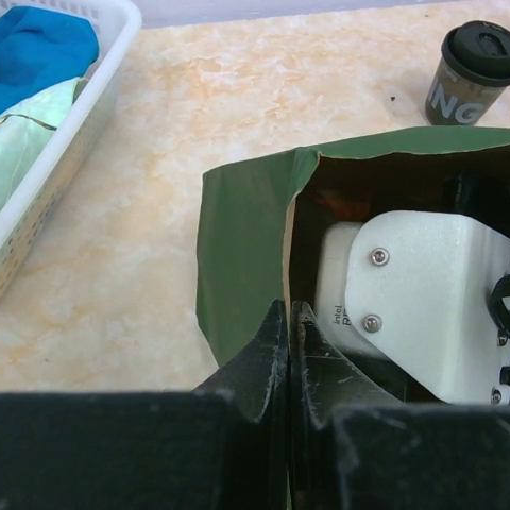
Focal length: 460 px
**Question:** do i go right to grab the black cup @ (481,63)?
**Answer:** yes

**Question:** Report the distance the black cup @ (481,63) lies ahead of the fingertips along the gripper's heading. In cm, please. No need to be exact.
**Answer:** 36 centimetres

